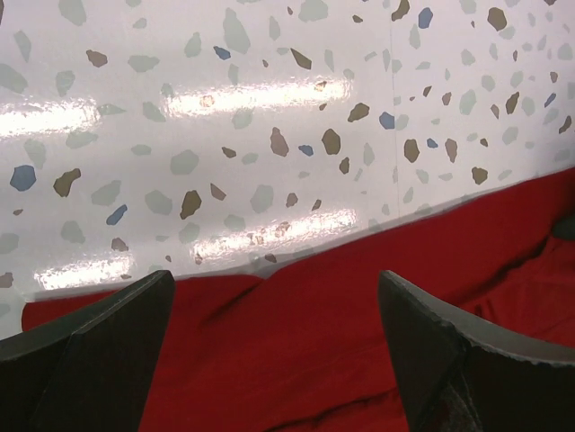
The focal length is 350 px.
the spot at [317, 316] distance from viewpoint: 27.6 centimeters.
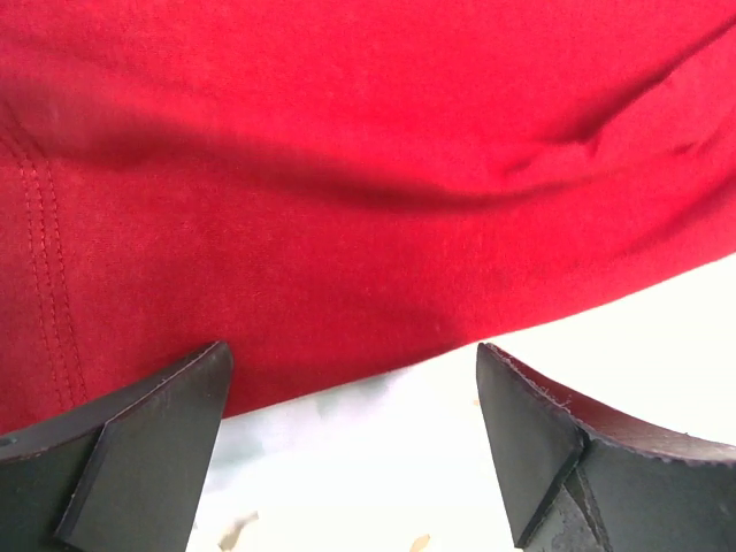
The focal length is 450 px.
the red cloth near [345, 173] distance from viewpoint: 14.6 centimeters.
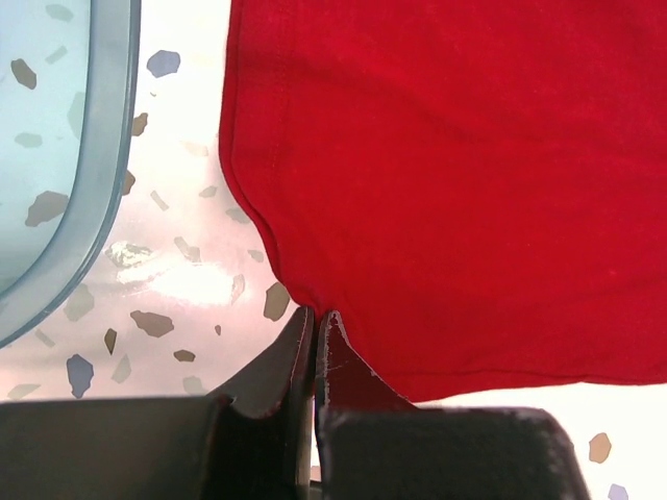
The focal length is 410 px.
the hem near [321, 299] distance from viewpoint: 20.0 centimeters.
